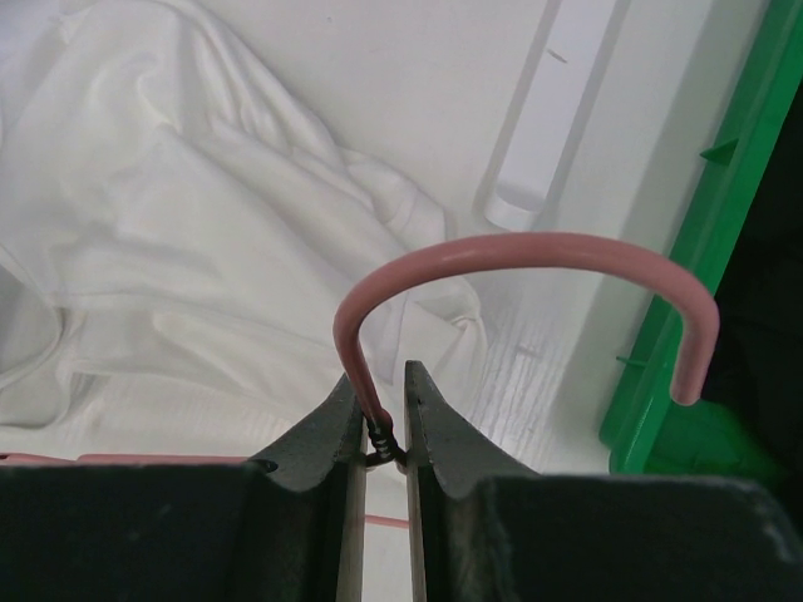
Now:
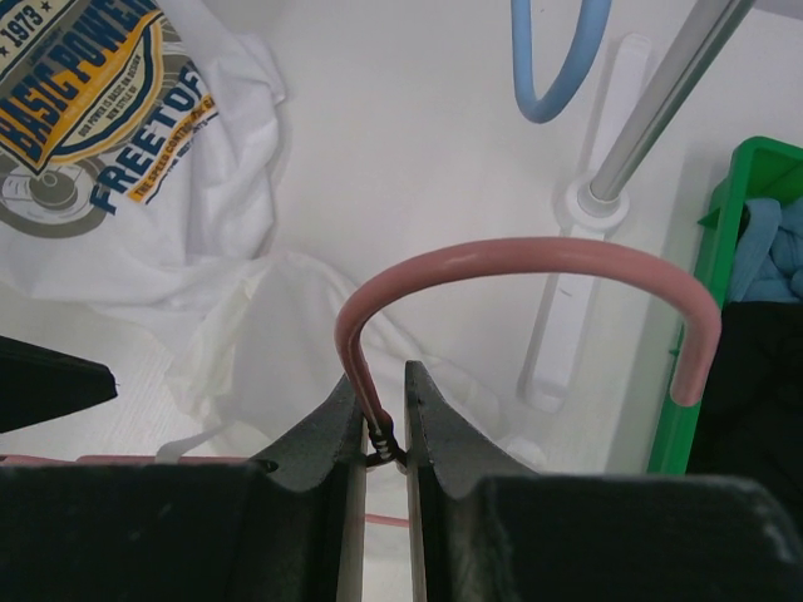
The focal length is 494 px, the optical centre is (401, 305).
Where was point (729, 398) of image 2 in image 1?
[780, 220]
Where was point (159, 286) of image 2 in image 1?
out of view
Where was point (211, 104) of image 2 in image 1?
out of view
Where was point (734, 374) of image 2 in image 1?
[794, 186]
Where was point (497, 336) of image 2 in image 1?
[451, 126]
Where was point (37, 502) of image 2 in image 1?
on the gripper
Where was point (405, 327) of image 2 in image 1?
[317, 109]
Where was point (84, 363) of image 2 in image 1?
moved
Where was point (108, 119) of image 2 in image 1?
out of view
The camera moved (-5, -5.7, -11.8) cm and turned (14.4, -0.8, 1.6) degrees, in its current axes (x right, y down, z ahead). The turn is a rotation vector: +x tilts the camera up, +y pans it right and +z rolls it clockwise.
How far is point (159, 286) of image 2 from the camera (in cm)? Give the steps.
Same point in image 1: out of view, so can't triangulate
Depth by eye ≈ 38.3 cm
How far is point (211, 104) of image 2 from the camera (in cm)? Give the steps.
Same point in image 1: out of view, so can't triangulate
Depth by eye ≈ 42.2 cm
